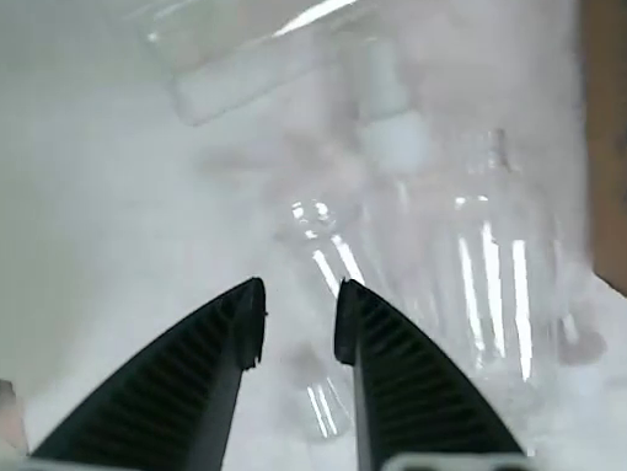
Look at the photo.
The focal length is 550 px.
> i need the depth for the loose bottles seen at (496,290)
About 245 millimetres.
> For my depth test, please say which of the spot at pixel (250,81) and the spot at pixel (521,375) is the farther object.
The spot at pixel (521,375).
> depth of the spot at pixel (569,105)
About 227 millimetres.
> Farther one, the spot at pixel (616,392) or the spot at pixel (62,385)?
The spot at pixel (616,392).
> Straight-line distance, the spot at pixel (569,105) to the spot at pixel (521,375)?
About 122 millimetres.
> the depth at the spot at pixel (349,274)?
About 232 millimetres.
